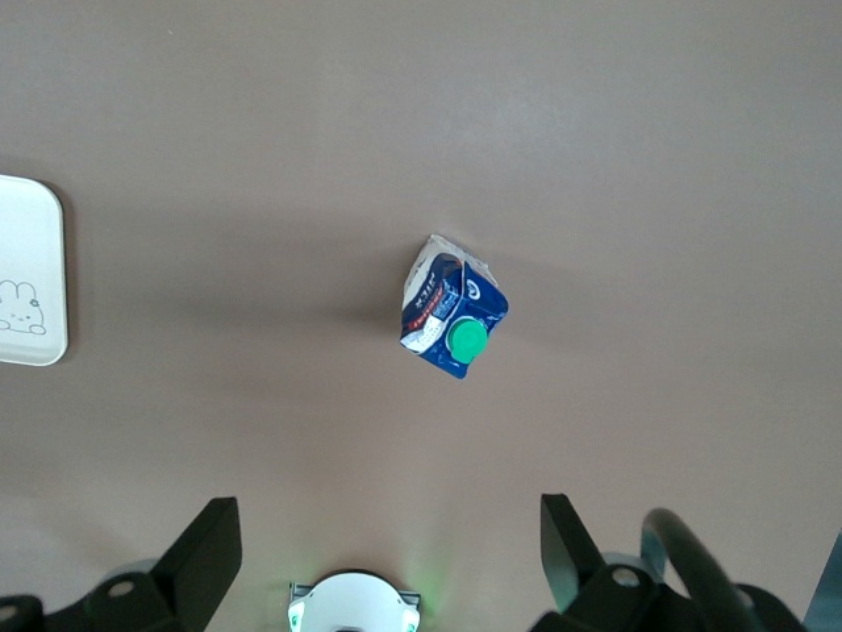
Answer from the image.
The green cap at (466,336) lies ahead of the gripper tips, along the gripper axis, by 0.25 metres.
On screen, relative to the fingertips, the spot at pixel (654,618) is lower.
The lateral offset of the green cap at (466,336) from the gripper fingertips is 0.05 metres right.
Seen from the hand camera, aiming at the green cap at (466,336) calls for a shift up.
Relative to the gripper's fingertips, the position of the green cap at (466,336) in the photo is higher.
